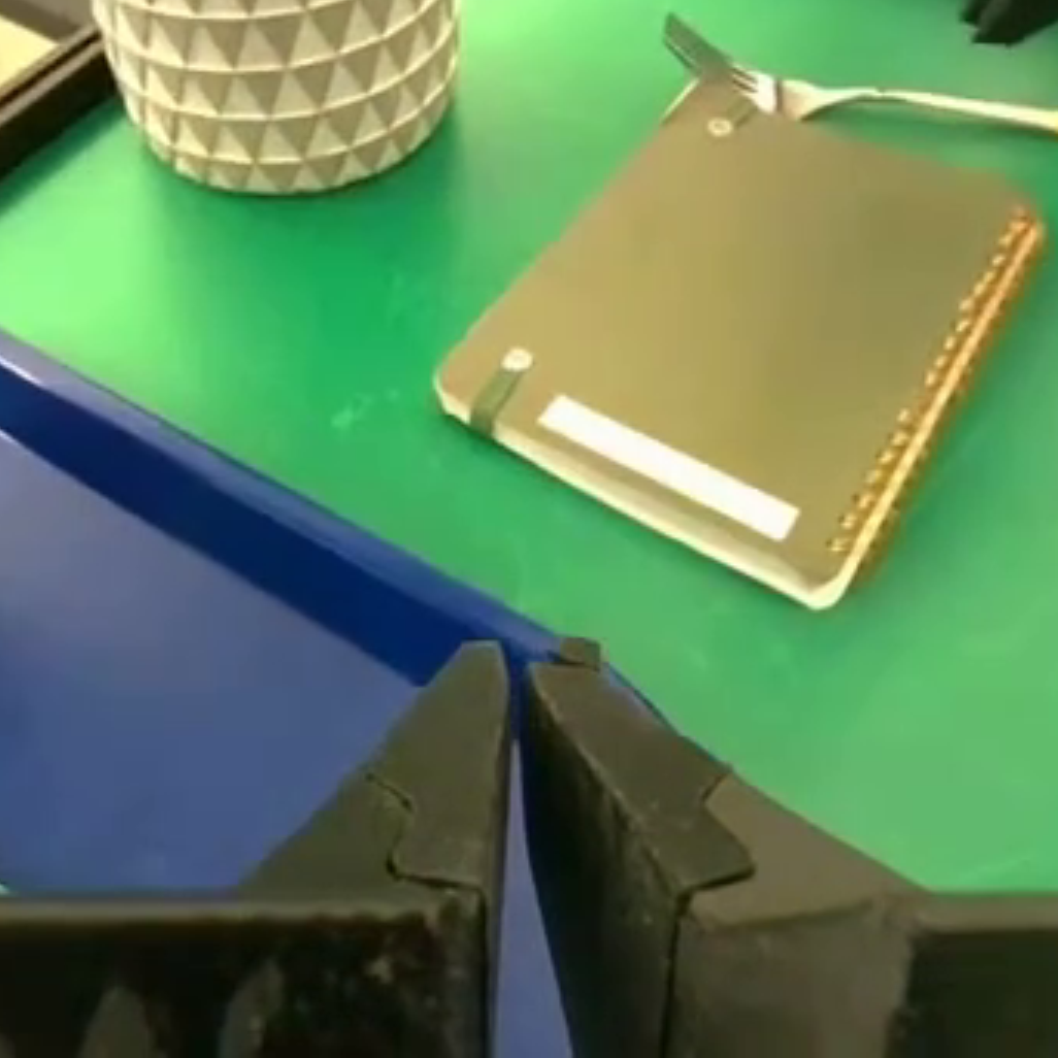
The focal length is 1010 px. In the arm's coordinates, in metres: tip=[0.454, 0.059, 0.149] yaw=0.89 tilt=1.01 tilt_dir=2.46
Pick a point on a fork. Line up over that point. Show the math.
Fork: pixel (907, 100)
Spot straight below the gripper: (473, 980)
Error right in the image ≈ 0.168 m
Error up in the image ≈ 0.291 m
Image right, in the arm's axes = (cos(yaw), sin(yaw)) = (cos(0.89), sin(0.89)) = (0.629, 0.777)
Image up, in the arm's axes = (-sin(yaw), cos(yaw)) = (-0.777, 0.629)
Move = error right × image right + error up × image up = 0.168 × (0.629, 0.777) + 0.291 × (-0.777, 0.629) = (-0.120, 0.314) m
Target = tip + move = (0.454, 0.059) + (-0.120, 0.314) = (0.334, 0.373) m
Distance to move = √((-0.120)² + 0.314²) = 0.336 m
Lined up before moving (within 0.02 m)? 0.336 ≥ 0.02, so no
